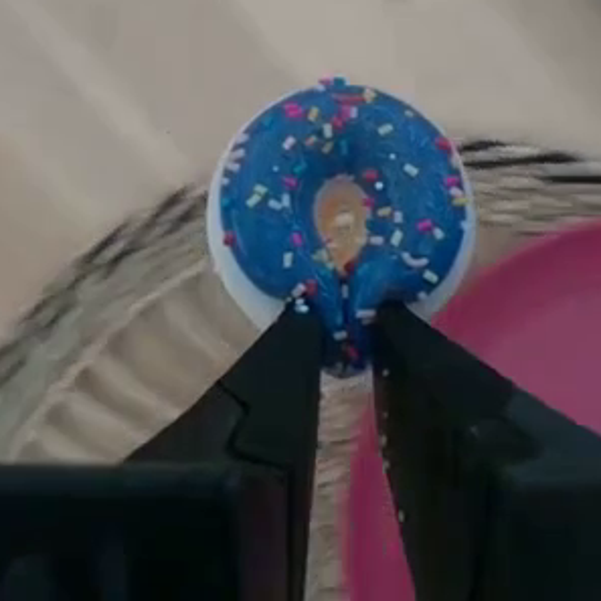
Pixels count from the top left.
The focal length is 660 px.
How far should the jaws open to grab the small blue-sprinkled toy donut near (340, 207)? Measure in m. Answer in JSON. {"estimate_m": 0.043}
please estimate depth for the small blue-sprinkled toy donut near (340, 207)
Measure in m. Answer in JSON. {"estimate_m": 0.107}
